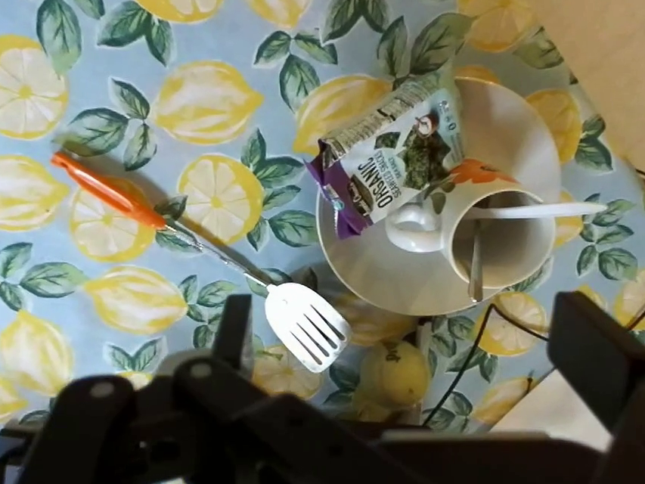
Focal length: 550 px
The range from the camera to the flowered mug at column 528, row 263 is 17.7 inches.
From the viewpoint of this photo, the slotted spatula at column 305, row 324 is 20.9 inches away.
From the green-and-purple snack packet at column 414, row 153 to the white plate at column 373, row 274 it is 5.1 inches.
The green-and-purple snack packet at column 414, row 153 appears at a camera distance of 17.4 inches.
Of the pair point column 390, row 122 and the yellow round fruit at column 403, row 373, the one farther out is the yellow round fruit at column 403, row 373.
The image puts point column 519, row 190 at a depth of 16.1 inches.
